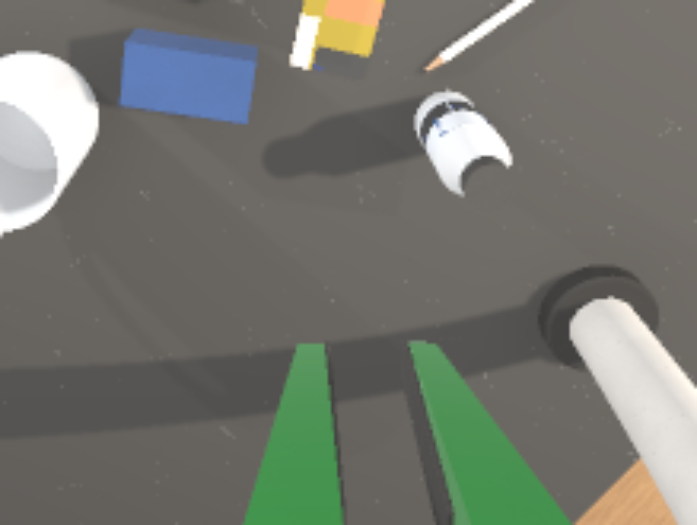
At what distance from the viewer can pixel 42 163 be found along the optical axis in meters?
0.525

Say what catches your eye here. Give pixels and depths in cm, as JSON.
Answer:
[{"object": "card", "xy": [342, 11], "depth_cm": 49.5}, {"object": "bottle", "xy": [466, 151], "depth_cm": 44.9}, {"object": "mug", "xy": [1, 144], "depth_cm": 51.4}, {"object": "block", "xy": [189, 74], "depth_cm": 46.1}, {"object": "pencil", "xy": [513, 7], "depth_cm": 50.0}]

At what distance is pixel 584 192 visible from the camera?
58.3cm

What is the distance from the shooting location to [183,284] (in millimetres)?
591

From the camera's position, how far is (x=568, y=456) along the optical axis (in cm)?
71.3

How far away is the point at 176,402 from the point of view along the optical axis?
0.647 m

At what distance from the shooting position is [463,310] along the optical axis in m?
0.626
